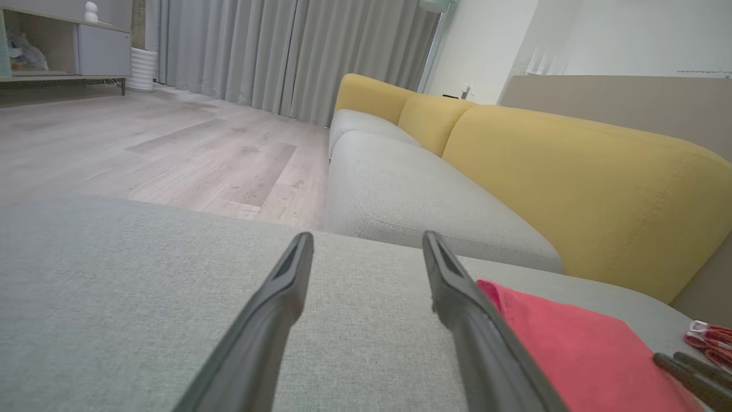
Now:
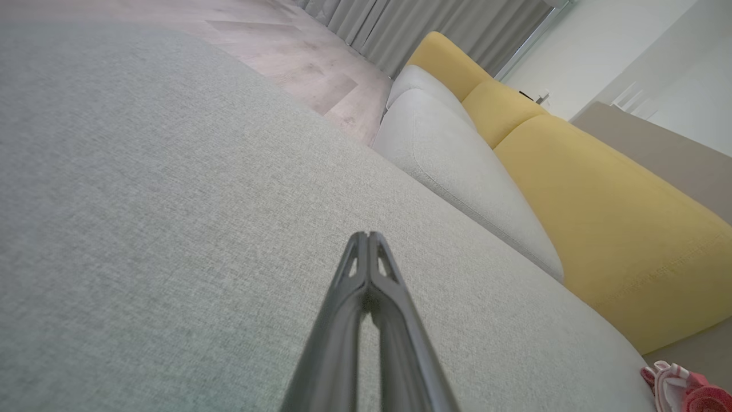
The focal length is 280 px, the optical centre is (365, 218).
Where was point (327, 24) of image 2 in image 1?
[250, 104]
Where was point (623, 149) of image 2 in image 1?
[556, 107]
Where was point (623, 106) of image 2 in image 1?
[538, 71]
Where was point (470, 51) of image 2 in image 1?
[386, 77]
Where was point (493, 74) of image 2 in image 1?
[414, 89]
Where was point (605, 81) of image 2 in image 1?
[512, 56]
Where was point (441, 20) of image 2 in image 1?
[350, 60]
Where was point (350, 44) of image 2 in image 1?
[278, 113]
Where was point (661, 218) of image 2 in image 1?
[622, 163]
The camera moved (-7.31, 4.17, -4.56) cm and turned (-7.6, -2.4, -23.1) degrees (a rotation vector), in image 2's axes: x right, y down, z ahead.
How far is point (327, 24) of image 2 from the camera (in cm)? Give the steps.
Same point in image 1: (250, 104)
Lens distortion: small
Without the rotation = (250, 104) rotated by (7.6, 2.4, 23.1) degrees = (320, 24)
Disparity in x = 320 − 327 = -7 px, too small to triangulate
Estimated depth ≈ 313.1 cm
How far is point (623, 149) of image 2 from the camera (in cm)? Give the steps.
Same point in image 1: (556, 107)
Lens distortion: too large to triangulate
Estimated depth ≈ 122.9 cm
